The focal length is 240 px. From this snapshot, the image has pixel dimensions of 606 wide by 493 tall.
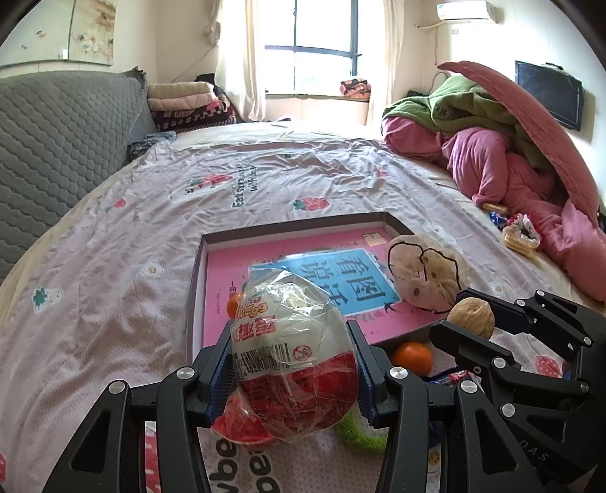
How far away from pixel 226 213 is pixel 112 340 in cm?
30.6

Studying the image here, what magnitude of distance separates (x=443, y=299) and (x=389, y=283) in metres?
0.08

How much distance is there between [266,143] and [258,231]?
58.6 cm

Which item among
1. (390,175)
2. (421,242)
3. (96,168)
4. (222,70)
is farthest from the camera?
(222,70)

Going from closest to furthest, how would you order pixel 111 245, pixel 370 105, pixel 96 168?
pixel 111 245, pixel 96 168, pixel 370 105

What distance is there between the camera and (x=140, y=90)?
3.715ft

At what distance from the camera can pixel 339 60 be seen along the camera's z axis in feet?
9.13

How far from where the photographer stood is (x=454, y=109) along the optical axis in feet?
2.20

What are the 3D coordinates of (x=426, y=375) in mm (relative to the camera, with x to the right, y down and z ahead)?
(111, 111, 174)

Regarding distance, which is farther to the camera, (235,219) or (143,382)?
(235,219)

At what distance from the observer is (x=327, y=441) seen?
0.14 metres

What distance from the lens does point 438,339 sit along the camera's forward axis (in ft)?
0.39

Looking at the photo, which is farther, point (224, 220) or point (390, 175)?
point (390, 175)

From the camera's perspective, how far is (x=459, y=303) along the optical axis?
0.13m

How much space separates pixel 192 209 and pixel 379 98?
293.9cm

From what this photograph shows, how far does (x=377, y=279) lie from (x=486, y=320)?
192 mm

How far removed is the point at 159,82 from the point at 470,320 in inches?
117.96

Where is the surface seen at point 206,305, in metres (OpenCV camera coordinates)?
(-0.112, 0.068, 0.262)

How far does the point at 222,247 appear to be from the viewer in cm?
35.2

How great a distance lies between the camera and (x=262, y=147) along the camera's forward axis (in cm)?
81.0

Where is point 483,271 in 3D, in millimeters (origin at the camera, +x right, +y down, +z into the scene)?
(296, 35, 320)

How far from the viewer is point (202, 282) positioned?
0.28m

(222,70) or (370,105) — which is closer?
(222,70)
